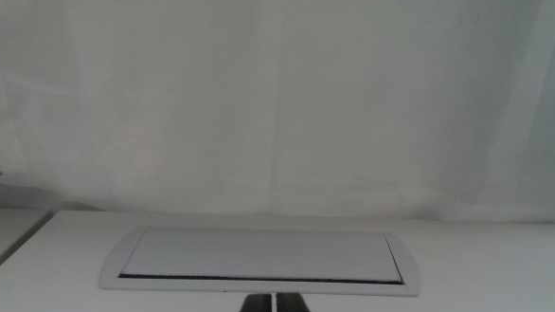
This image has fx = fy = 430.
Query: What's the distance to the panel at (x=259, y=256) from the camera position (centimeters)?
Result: ~49.3 centimeters.
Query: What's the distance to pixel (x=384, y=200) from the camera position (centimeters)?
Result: ~57.2 centimeters.
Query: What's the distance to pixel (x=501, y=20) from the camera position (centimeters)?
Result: ~46.3 centimeters.
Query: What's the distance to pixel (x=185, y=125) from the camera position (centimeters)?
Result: ~53.3 centimeters.
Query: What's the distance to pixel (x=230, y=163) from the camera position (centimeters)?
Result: ~55.3 centimeters.
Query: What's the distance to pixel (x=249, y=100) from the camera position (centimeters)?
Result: ~51.3 centimeters.
